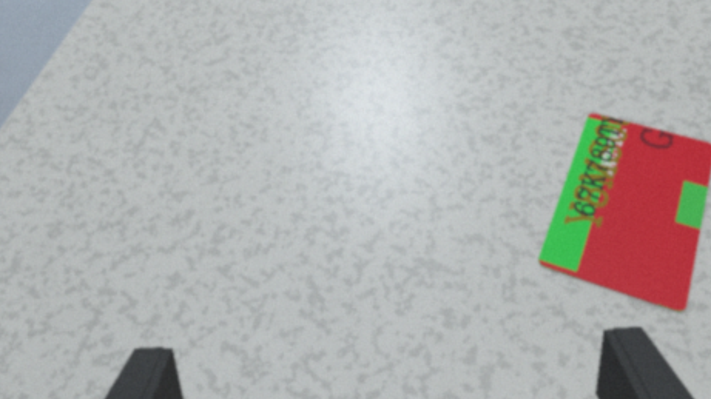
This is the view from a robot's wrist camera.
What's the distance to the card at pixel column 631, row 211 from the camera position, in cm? Along the camera's viewing axis, the card at pixel column 631, row 211 is 26.0 centimetres out.
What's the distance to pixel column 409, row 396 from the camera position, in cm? Along the camera's viewing axis, pixel column 409, row 396 is 22.5 centimetres out.
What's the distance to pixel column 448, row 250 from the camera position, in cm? Along the camera's viewing axis, pixel column 448, row 250 is 25.8 centimetres out.
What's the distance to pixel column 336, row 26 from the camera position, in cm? Along the camera's viewing axis, pixel column 336, row 26 is 34.5 centimetres out.
